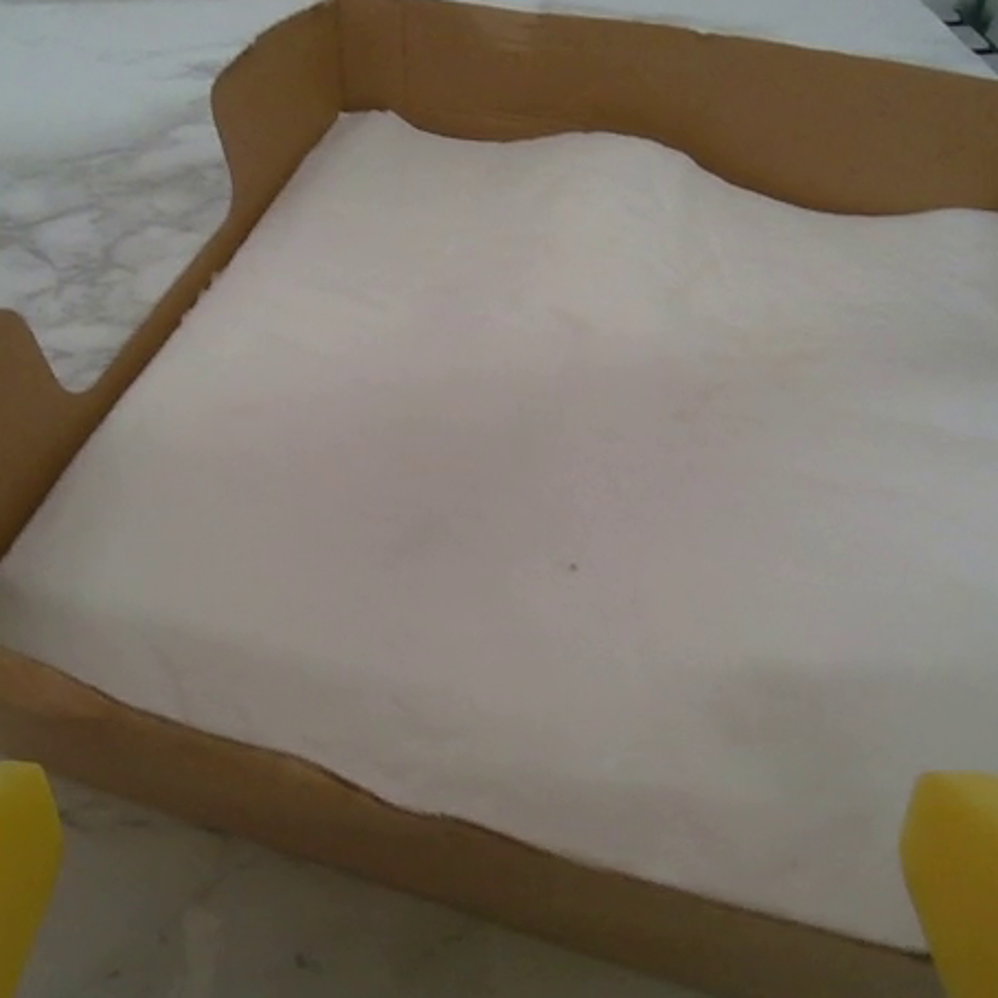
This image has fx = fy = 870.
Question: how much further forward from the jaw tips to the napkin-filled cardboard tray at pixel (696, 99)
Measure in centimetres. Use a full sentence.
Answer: In the gripper's forward direction, the gap from the tips to the napkin-filled cardboard tray at pixel (696, 99) measures 17.6 cm.

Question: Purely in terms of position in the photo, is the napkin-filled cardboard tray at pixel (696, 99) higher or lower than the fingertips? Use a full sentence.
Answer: The napkin-filled cardboard tray at pixel (696, 99) is higher in the photo.

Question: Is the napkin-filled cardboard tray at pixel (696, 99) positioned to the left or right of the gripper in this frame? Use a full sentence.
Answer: The napkin-filled cardboard tray at pixel (696, 99) is positioned to the gripper's right.

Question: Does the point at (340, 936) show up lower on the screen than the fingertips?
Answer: Yes.

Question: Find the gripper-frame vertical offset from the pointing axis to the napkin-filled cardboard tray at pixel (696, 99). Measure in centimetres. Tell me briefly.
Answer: Shift 6.8 cm up.

